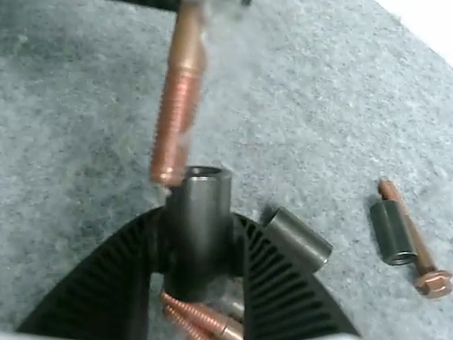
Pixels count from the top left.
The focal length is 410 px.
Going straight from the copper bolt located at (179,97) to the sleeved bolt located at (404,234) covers 179 mm.
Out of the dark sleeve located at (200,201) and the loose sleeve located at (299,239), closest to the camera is the dark sleeve.
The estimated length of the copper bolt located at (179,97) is 44 mm.
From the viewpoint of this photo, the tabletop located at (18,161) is 191 mm away.
